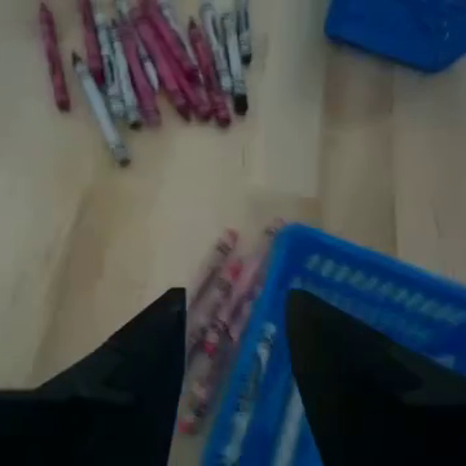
The grey crayon at <89, 88> is fixed in place; which horizontal direction should the silver-grey crayon at <219, 64> be shifted to reach it?
[A] right [B] left
Answer: B
in this photo, which way does the blue basket at <421, 33> have to slide to end up at the grey crayon at <89, 88>: right or left?
[A] left [B] right
Answer: A
In the camera frame, which vertical direction should the end effector take to move toward the grey crayon at <89, 88>: up or down?
[A] down [B] up
Answer: B
